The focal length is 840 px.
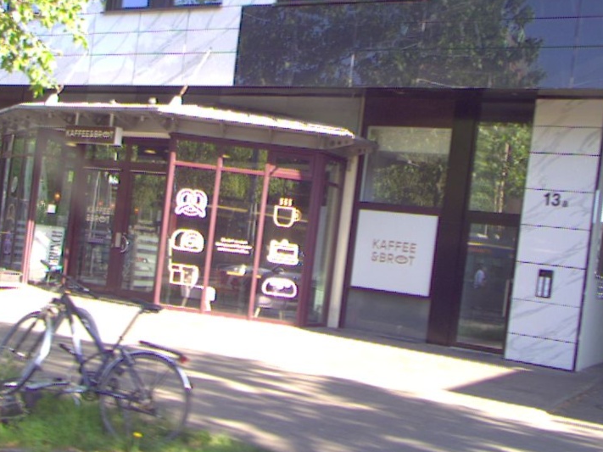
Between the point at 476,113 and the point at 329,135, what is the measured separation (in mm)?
2658

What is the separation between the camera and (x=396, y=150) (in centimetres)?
1617

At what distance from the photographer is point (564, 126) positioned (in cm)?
1388

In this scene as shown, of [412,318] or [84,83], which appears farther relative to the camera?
[84,83]

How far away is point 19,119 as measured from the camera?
16.6m

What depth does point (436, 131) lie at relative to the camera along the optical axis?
15.6 metres

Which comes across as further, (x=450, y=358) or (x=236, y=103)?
(x=236, y=103)

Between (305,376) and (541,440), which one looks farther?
(305,376)

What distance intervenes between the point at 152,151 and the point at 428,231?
6277 millimetres

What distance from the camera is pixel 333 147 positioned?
15.2 meters

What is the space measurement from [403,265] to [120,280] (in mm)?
5541

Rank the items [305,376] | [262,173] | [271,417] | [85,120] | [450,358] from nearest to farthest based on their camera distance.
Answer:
[271,417] → [305,376] → [450,358] → [262,173] → [85,120]

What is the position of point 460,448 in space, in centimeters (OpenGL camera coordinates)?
(136, -185, -724)

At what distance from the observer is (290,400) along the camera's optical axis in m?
8.37

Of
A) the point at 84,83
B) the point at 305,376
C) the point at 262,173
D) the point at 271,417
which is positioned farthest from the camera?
the point at 84,83

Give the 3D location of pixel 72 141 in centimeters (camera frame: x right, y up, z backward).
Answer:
(-435, 155, -1571)

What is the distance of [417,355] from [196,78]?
664 cm

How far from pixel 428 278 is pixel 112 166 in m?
6.59

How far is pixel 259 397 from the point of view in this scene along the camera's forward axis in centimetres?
846

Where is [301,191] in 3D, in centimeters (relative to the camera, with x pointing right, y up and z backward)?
(-1, 58, -1494)

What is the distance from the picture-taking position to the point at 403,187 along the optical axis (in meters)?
18.4

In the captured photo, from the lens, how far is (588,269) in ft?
44.2

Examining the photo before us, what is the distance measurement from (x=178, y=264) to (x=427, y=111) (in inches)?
204
